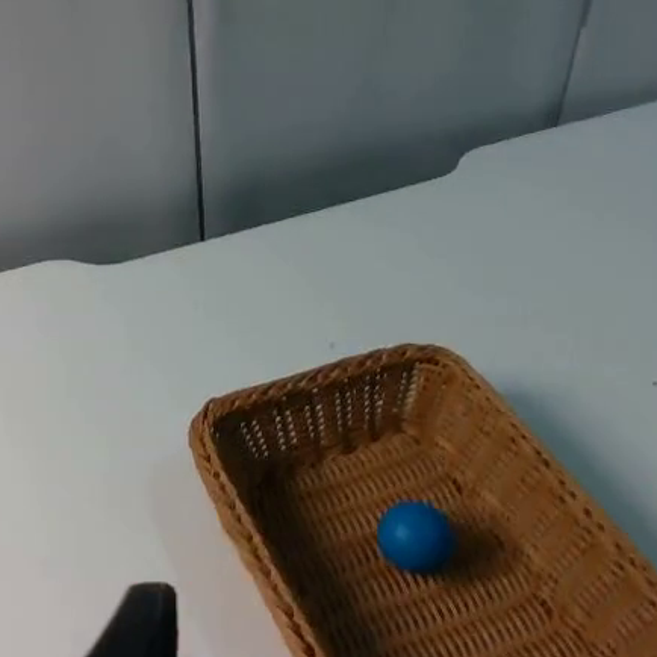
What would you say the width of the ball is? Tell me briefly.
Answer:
The width across the ball works out to 5 cm.
